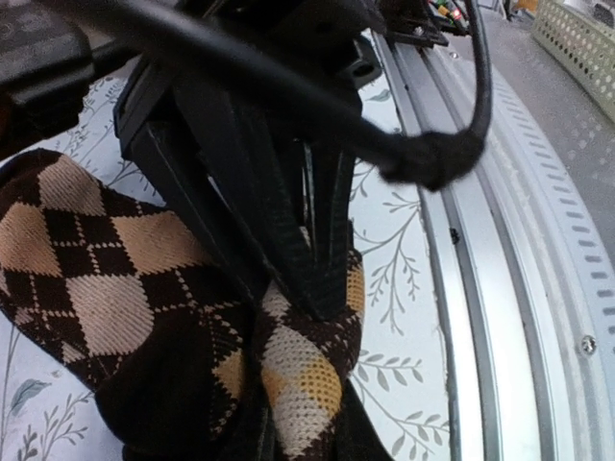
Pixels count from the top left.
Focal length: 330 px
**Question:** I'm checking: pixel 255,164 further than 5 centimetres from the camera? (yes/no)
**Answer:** yes

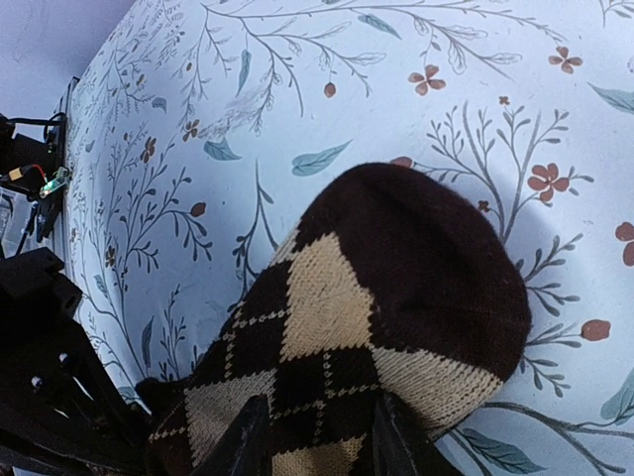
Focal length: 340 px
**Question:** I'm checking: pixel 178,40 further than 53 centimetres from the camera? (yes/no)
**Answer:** no

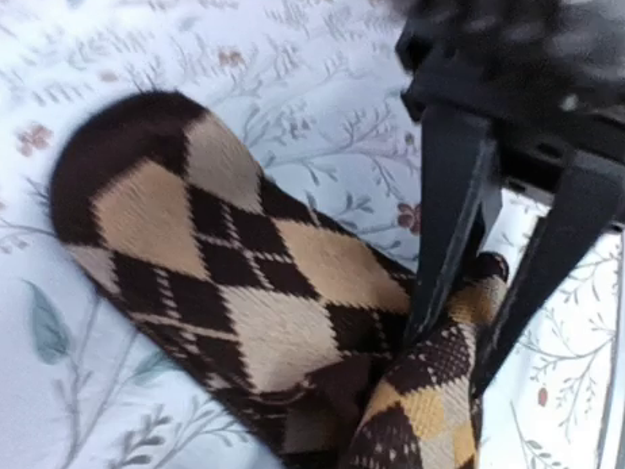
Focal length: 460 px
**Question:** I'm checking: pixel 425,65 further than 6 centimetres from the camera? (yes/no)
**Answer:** yes

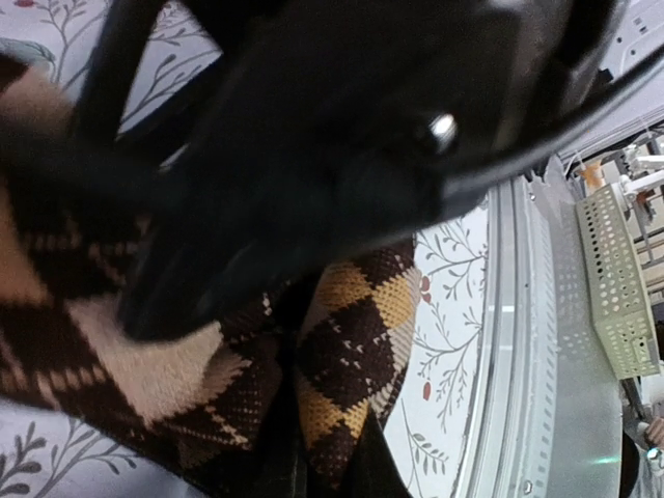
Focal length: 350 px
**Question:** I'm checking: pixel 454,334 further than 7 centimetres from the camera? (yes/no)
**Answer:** yes

